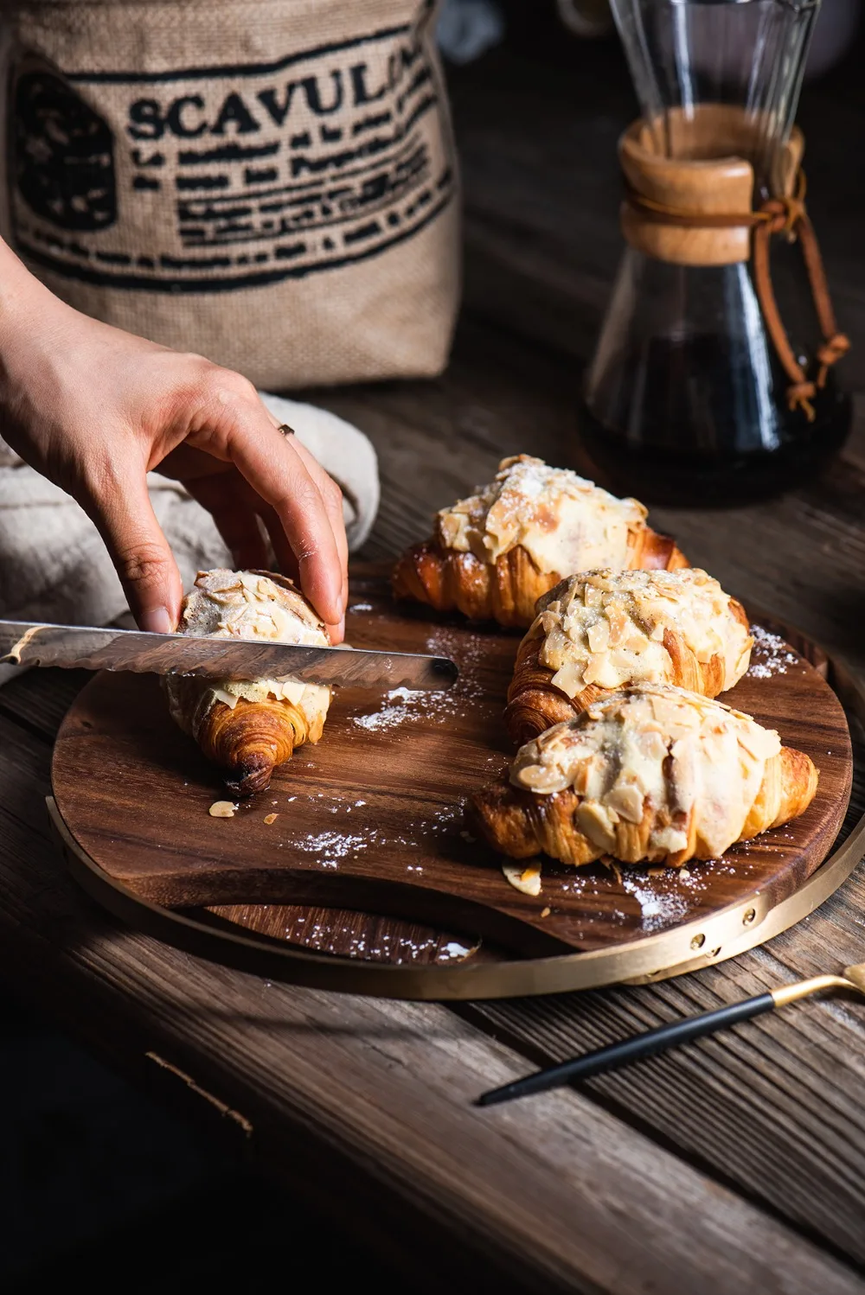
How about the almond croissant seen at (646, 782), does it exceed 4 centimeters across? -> yes
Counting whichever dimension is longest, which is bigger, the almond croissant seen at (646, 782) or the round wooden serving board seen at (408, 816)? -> round wooden serving board
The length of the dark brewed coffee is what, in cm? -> 13.3
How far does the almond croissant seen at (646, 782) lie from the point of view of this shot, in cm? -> 79.4
